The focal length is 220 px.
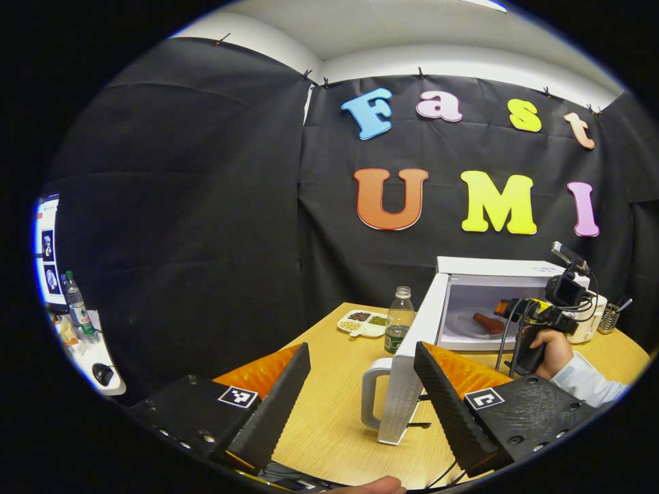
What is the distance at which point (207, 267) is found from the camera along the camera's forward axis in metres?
0.686

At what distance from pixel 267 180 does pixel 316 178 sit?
0.217 meters

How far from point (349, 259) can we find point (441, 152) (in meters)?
0.652

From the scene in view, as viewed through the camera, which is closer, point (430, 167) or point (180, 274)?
point (180, 274)

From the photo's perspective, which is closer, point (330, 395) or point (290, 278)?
point (330, 395)

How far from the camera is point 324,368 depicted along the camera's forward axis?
413 mm

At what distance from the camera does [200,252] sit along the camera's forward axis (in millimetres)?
666

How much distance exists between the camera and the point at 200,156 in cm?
62.1

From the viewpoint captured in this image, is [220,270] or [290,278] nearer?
[220,270]

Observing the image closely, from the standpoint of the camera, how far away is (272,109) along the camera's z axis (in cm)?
77.0

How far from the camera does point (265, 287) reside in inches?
32.81

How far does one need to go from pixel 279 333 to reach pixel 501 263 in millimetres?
882

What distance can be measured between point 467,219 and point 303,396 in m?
0.842

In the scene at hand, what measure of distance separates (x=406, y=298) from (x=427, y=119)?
90.6 cm

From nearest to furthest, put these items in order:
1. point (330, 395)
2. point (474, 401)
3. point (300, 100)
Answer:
point (474, 401)
point (330, 395)
point (300, 100)

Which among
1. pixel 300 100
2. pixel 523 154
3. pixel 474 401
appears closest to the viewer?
pixel 474 401

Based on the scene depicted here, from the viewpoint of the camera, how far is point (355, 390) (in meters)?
0.334

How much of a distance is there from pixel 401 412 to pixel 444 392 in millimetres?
126

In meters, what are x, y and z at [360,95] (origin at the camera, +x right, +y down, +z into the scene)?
(0.113, -0.895, 0.874)

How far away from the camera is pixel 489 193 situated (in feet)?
2.231

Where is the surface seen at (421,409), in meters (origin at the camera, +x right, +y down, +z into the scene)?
(0.140, 0.322, 0.256)

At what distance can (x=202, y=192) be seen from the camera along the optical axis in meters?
0.655

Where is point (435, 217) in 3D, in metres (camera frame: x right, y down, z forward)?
(0.409, -0.133, 0.777)
